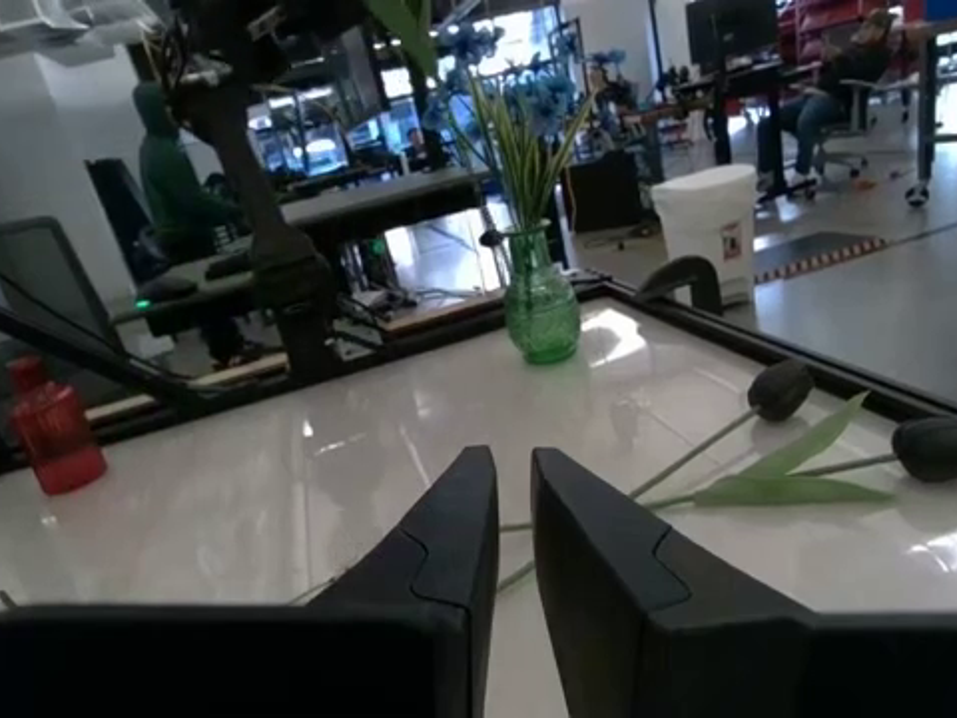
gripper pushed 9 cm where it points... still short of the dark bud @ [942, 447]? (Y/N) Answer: Y
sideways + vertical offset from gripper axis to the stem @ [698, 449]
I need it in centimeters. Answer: 15.3 right / 15.2 down
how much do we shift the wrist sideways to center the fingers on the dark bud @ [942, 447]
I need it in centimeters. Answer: 25.4 right
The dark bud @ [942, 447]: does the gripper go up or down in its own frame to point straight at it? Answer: down
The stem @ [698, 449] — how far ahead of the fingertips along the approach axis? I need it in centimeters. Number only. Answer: 28.6
